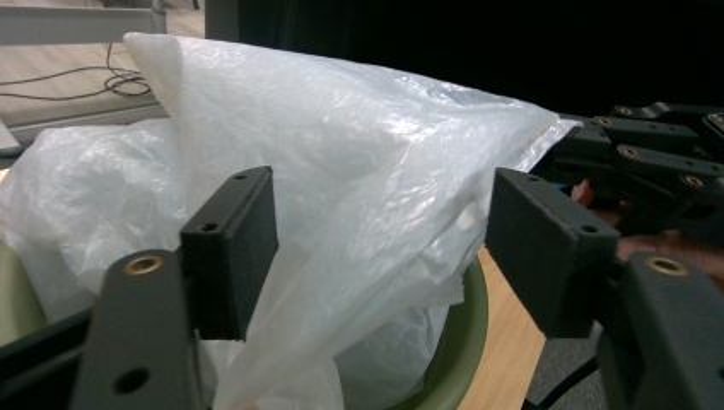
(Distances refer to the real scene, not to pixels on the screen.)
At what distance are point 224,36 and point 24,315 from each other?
207.3 cm

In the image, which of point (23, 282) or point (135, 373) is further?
point (23, 282)

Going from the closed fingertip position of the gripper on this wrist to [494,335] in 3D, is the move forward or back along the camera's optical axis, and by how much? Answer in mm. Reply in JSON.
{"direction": "forward", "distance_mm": 306}

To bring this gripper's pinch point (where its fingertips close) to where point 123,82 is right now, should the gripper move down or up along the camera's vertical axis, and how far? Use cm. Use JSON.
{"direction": "up", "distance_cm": 63.9}

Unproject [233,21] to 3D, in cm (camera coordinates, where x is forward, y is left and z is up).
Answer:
(175.0, 61.1, 87.2)

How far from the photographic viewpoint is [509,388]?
1.202 ft

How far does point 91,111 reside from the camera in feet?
5.48

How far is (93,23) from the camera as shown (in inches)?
63.09

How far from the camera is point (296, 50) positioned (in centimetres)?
160.5

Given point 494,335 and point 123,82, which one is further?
point 123,82

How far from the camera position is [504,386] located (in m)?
0.37

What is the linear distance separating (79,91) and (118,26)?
1.247 feet

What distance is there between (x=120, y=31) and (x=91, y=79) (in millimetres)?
364

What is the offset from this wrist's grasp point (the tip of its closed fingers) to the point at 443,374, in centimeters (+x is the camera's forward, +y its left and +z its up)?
(4.2, -2.8, -7.4)

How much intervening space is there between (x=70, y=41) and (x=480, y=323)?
2.07 m

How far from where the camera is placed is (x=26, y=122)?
4.932 ft

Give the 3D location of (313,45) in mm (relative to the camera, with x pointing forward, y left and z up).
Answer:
(1598, 209, 690)

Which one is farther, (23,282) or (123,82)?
(123,82)

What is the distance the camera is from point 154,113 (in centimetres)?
177.8

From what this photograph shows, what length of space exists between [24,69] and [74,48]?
36.7 centimetres

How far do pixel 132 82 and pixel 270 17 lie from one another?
88.2cm

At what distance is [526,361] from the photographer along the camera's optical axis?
0.40m

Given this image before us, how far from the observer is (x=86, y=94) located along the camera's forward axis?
5.796 ft

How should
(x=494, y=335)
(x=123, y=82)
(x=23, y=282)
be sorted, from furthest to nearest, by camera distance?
(x=123, y=82)
(x=494, y=335)
(x=23, y=282)

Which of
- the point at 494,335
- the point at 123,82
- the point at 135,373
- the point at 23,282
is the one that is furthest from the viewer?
the point at 123,82

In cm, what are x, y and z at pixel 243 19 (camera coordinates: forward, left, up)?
(167.0, 53.7, 84.0)

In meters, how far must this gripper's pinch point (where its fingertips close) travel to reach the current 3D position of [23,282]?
0.14
